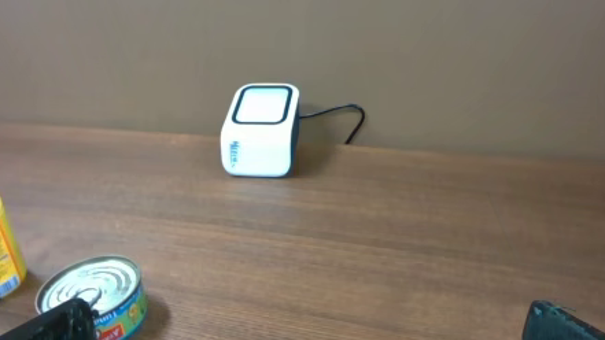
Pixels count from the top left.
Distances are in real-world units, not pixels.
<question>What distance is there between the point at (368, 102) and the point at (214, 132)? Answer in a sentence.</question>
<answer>The distance is about 25.1 cm.</answer>
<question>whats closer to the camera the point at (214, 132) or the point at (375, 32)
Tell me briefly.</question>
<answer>Closer: the point at (375, 32)</answer>
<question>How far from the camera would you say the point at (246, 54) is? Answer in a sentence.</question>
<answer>The point at (246, 54) sits about 64.0 cm away.</answer>
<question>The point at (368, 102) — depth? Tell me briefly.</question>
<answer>Roughly 62.4 cm.</answer>
